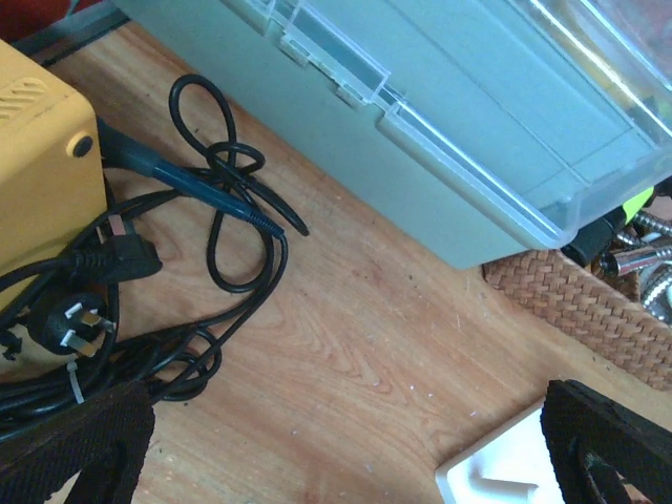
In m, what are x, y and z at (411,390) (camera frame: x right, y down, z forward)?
(0.055, 0.107, 0.329)

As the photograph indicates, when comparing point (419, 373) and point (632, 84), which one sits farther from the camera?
point (419, 373)

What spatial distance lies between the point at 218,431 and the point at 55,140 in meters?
0.19

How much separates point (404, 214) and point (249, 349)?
17.2 cm

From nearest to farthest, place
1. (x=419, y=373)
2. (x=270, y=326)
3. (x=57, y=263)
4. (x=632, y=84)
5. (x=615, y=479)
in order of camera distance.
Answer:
(x=615, y=479), (x=57, y=263), (x=632, y=84), (x=270, y=326), (x=419, y=373)

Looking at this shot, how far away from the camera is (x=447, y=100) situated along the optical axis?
26.4 centimetres

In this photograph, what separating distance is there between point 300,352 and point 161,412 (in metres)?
0.10

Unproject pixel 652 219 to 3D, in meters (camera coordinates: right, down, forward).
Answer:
(0.292, -0.035, 0.381)

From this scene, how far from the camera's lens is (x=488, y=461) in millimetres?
318

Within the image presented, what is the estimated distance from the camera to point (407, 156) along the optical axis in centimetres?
29.6

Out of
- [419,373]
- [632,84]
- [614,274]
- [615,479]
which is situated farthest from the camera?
[614,274]

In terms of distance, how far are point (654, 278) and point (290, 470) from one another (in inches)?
14.46

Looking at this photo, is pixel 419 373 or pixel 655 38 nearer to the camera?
pixel 655 38

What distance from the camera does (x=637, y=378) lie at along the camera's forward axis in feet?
1.53

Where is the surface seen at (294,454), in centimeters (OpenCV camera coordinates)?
(-3.2, 13.1, 27.1)

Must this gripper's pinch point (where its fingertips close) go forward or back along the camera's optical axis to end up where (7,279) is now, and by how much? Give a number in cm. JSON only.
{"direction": "forward", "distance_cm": 8.9}

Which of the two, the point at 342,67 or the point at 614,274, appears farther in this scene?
the point at 614,274

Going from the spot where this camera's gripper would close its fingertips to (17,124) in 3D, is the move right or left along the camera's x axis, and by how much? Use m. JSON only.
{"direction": "left", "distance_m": 0.127}

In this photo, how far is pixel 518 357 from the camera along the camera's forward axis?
0.39 meters

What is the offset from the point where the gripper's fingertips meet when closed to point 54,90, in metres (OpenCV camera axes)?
(-0.120, -0.102, 0.071)

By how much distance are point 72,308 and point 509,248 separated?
11.90 inches

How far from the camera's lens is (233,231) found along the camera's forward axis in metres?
0.31

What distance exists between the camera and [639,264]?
369 millimetres

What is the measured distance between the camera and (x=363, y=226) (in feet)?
1.21

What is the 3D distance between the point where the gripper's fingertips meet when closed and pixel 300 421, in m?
0.20

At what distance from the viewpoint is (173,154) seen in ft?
1.02

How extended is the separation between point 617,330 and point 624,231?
3.75 inches
